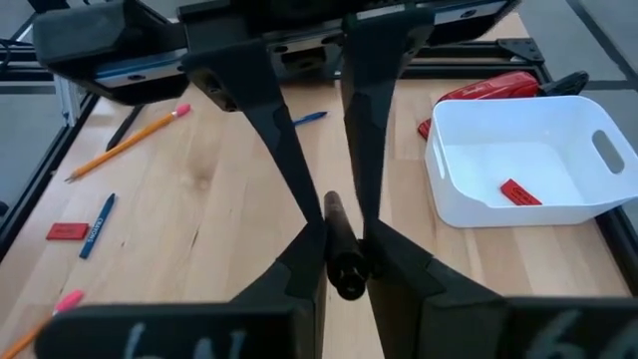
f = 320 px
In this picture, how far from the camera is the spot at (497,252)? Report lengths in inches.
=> It's 14.4 in away.
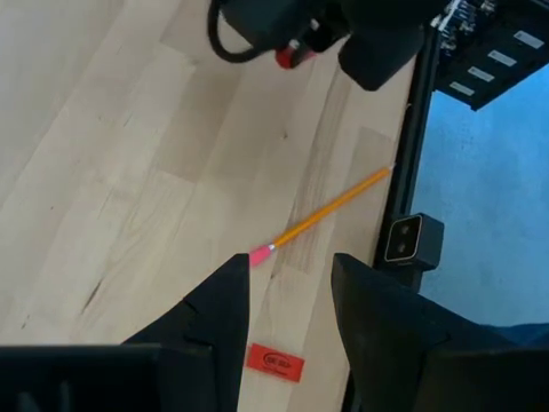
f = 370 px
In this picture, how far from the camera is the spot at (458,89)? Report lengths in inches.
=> It's 27.4 in away.
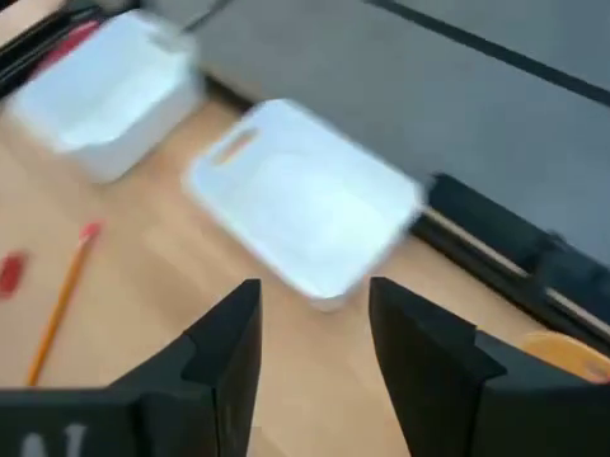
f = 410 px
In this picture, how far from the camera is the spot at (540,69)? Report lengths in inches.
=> It's 62.0 in away.
